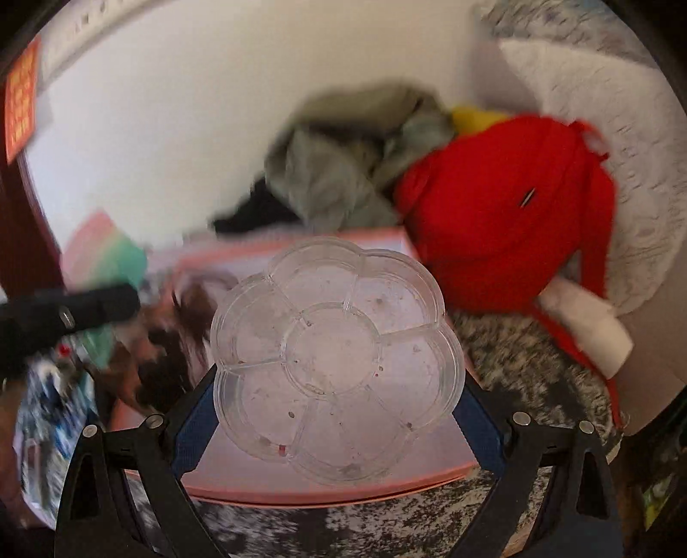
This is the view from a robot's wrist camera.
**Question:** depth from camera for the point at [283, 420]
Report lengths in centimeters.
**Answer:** The camera sees the point at [283, 420] at a depth of 8.8 cm.

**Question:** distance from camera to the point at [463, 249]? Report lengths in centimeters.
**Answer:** The point at [463, 249] sits 39.2 cm from the camera.

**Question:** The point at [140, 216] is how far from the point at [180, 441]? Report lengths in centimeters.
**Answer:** The distance of the point at [180, 441] from the point at [140, 216] is about 90.9 cm.

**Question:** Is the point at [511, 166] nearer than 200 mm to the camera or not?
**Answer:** no

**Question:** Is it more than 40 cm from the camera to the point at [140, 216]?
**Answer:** yes

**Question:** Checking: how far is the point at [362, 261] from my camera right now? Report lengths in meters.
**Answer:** The z-distance from the camera to the point at [362, 261] is 0.101 m.

